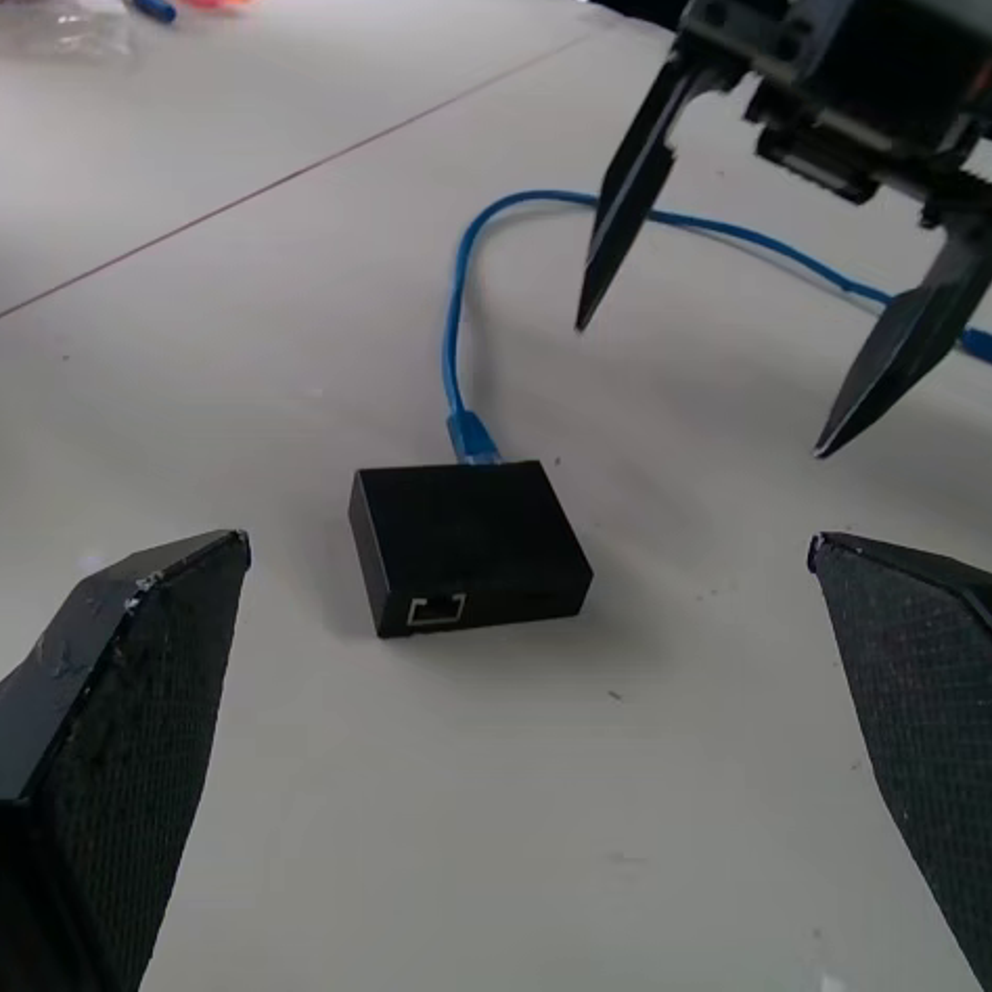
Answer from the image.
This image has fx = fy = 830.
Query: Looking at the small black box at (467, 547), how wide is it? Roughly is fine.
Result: 5cm.
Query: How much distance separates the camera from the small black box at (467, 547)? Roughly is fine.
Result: 19cm.
